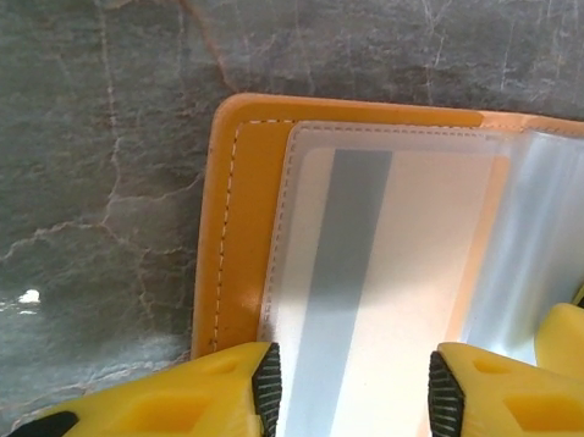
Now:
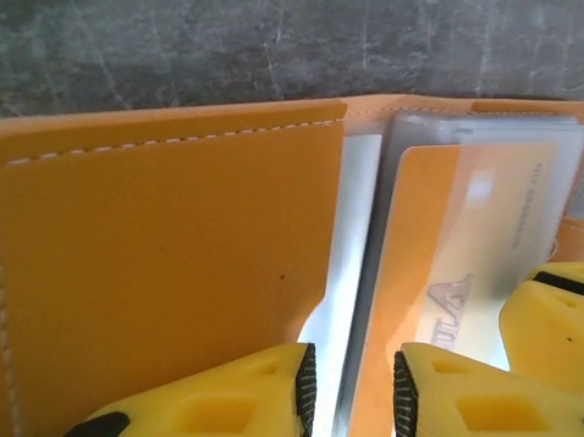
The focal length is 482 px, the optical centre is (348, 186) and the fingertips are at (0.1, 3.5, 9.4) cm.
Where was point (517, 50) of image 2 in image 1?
out of view
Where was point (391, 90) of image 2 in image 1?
[522, 110]
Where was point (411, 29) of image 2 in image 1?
[544, 58]
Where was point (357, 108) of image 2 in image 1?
[491, 121]
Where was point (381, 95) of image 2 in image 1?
[513, 114]
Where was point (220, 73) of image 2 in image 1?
[390, 86]
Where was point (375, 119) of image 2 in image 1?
[505, 132]
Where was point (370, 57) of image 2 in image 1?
[508, 81]
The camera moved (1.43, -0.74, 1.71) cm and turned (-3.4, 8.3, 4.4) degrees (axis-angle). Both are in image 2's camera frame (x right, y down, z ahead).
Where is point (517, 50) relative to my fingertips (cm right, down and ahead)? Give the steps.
In image 1: out of view, so can't triangulate
Depth ≈ 12.5 cm
Right of the camera = (x - centre x) · depth / focal length = (517 - 348) · 12.5 / 482 = 4.4 cm
Down from the camera = (y - centre y) · depth / focal length = (50 - 186) · 12.5 / 482 = -3.5 cm
From the fingertips = (right, down, depth) - fingertips = (4.4, -3.5, 12.5) - (0.1, 3.5, 9.4) = (4.3, -7.0, 3.1) cm
Would the fingertips close on that exact spot? no
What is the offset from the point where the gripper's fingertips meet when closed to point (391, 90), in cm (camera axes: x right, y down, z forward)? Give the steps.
In image 1: (522, 110)
Lens distortion: small
Without the rotation = (522, 110) rotated by (3.4, -8.3, -4.4) degrees = (441, 74)
Shift in x = 441 - 391 = 50 px
Pixels from centre = 441 - 348 = 93 px
Depth = (focal length · move right - pixels from centre · move ahead) / shift = (482 · 1.43 - 93 · 1.71) / 50 = (689.26 - 159.03) / 50 = 530.23 / 50 = 10.6 cm
Right of the camera = (x - centre x) · depth / focal length = (391 - 348) · 10.6 / 482 = 0.9 cm
Down from the camera = (y - centre y) · depth / focal length = (90 - 186) · 10.6 / 482 = -2.1 cm
From the fingertips = (right, down, depth) - fingertips = (0.9, -2.1, 10.6) - (0.1, 3.5, 9.4) = (0.8, -5.6, 1.2) cm
Would the fingertips close on that exact spot? no
